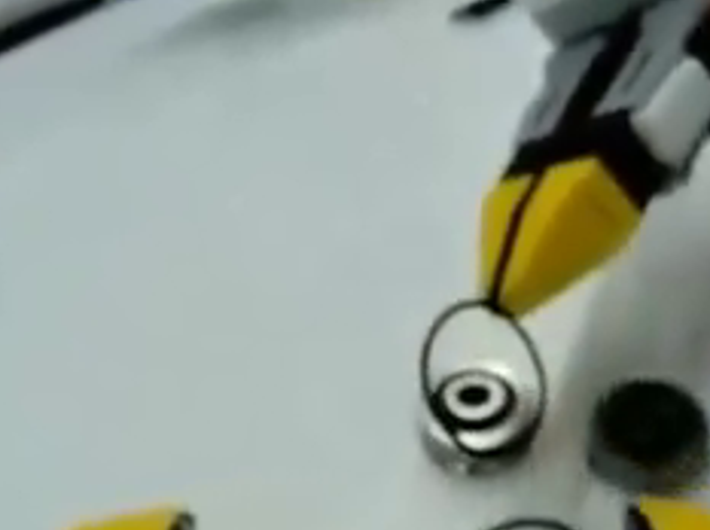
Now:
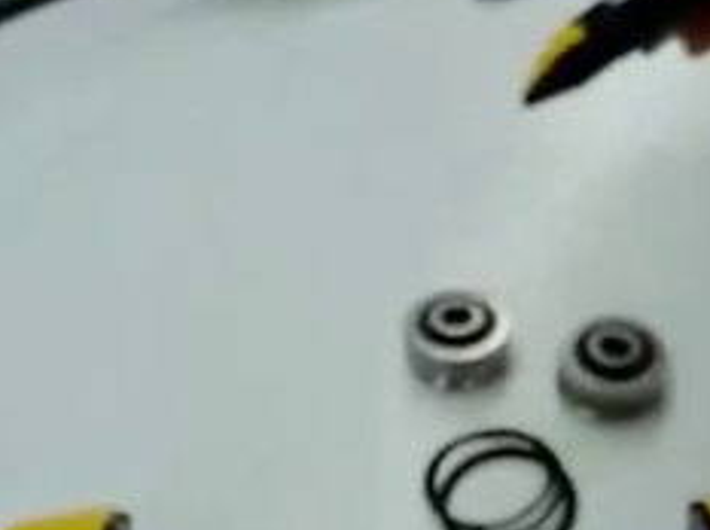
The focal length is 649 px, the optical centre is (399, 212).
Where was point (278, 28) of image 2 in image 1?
[250, 67]
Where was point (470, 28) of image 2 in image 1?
[447, 54]
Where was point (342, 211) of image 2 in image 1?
[334, 272]
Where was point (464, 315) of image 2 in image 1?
[482, 393]
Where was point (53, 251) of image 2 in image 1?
[27, 330]
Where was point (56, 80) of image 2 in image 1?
[22, 134]
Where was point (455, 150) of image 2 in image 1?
[448, 195]
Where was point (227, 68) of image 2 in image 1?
[198, 114]
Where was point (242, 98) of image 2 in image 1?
[216, 147]
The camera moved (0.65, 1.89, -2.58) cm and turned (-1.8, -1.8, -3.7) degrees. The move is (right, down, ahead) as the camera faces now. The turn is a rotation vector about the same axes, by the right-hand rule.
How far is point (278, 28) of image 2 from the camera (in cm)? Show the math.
Match in image 1: (250, 67)
Lens distortion: too large to triangulate
Depth: about 67.9 cm
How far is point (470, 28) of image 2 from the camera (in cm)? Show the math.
Match in image 1: (447, 54)
Lens distortion: small
With the camera's turn undone = (447, 54) rotated by (1.8, 1.8, 3.7) degrees = (479, 36)
Disparity in x = 479 - 470 = 9 px, too small to triangulate
Depth: about 61.3 cm
